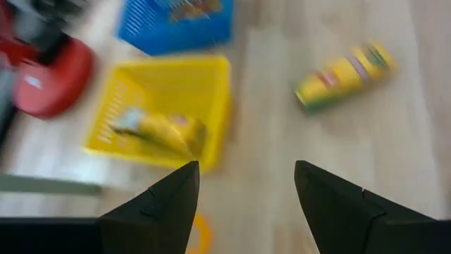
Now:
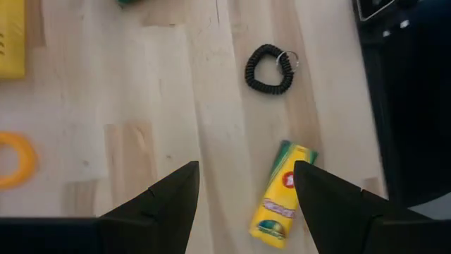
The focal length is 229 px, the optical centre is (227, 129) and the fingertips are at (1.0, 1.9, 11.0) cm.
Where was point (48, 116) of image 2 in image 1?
[227, 203]
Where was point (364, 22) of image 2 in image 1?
out of view
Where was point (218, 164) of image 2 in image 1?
out of view
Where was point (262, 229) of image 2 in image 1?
out of view
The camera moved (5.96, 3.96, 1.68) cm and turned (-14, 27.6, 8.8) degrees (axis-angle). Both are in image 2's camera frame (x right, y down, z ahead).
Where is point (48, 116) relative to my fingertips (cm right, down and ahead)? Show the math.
Same point in image 1: (227, 203)
Lens distortion: small
With the camera's turn undone = (227, 203) rotated by (14, -27.6, -8.8) degrees = (119, 157)
Parallax in x = 119 − 48 = 71 px
Pixels from centre = 119 − 227 = -108 px
Depth = (focal length × move right − pixels from centre × move ahead) ÷ parallax = (229 × 5.96 − (-108) × 1.68) ÷ 71 = (1364.84 − (-181.44)) ÷ 71 = 1546.28 ÷ 71 = 21.8 cm
Right of the camera ≈ -17.3 cm
Down from the camera ≈ -1.3 cm
From the fingertips = (right, down, depth) − fingertips = (-17.3, -1.3, 21.8) − (1.0, 1.9, 11.0) = (-18.3, -3.2, 10.8) cm
Would closing now pinch that exact spot? no
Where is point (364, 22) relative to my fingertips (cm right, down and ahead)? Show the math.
Same point in image 1: out of view, so can't triangulate
Estimated depth ≈ 24.6 cm
Right of the camera ≈ 14.9 cm
Down from the camera ≈ -11.7 cm
From the fingertips = (right, down, depth) − fingertips = (14.9, -11.7, 24.6) − (1.0, 1.9, 11.0) = (13.9, -13.6, 13.6) cm
Would closing now pinch that exact spot? no
